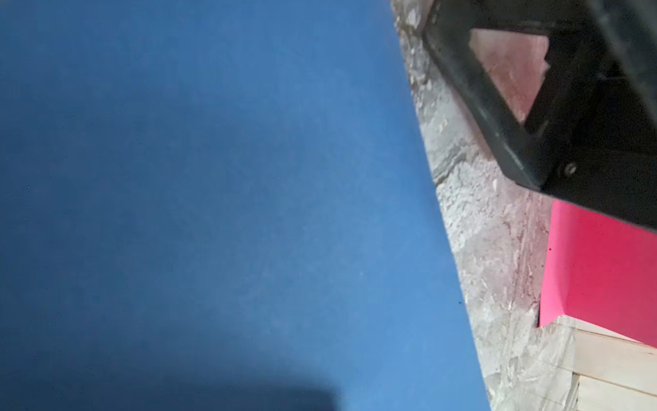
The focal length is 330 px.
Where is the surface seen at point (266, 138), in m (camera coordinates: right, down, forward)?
(-0.013, -0.013, 0.074)

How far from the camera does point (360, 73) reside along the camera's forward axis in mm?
93

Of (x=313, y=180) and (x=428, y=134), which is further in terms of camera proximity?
(x=428, y=134)

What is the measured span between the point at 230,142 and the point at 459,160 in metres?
0.102

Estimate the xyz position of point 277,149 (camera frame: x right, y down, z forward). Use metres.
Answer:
(-0.011, -0.011, 0.076)

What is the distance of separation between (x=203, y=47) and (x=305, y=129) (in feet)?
0.085

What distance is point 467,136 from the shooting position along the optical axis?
0.143 m

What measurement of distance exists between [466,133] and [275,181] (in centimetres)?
10.0

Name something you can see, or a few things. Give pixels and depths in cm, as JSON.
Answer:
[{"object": "pink sheet", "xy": [615, 279], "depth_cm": 27.1}]

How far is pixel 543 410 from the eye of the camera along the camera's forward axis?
1.035ft

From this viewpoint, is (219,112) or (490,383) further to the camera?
(490,383)

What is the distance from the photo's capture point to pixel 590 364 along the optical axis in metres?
0.512

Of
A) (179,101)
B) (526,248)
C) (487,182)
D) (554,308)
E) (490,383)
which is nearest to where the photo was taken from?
(179,101)

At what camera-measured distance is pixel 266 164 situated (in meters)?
0.074

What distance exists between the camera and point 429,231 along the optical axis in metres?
0.121

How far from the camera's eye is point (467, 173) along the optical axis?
14.5cm

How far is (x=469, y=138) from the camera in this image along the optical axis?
0.471ft

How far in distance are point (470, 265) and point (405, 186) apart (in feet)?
0.230
